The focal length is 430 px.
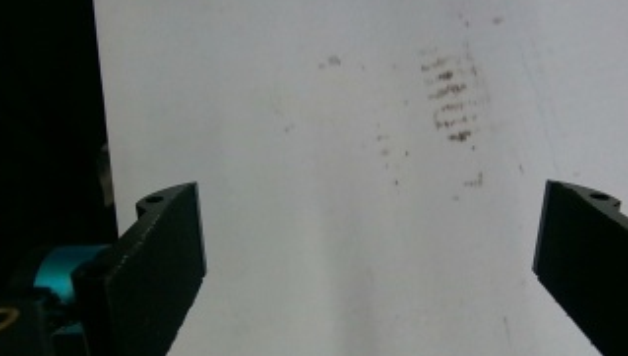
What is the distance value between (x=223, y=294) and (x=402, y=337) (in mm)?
118

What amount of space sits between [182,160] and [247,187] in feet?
0.158

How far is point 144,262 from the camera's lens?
2.93 inches

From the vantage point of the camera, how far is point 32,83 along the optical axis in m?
0.424

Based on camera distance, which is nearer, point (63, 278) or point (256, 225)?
point (63, 278)

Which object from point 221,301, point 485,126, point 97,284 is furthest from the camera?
point 485,126

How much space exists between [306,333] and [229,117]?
15.3 cm

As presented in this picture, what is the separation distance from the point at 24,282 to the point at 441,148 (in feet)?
0.869

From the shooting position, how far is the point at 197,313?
0.902ft

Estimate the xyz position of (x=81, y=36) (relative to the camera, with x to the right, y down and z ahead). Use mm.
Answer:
(-230, -141, 427)

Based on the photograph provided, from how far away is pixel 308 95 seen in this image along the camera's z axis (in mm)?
301

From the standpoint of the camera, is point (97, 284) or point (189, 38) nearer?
point (97, 284)

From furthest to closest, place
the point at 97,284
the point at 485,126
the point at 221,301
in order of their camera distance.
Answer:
the point at 485,126 > the point at 221,301 > the point at 97,284

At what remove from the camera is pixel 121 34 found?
309 mm

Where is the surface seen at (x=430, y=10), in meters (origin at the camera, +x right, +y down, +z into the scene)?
(0.086, -0.124, 0.313)

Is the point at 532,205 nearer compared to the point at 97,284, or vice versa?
the point at 97,284

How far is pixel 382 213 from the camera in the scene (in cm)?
28.7

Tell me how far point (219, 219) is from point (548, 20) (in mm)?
279

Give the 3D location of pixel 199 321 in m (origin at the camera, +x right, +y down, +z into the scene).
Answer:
(-0.073, 0.092, 0.274)

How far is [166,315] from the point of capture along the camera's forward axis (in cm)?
8.2

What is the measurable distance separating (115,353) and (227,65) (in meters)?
0.264

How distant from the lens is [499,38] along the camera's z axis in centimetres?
30.9

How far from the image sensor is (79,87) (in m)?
0.434
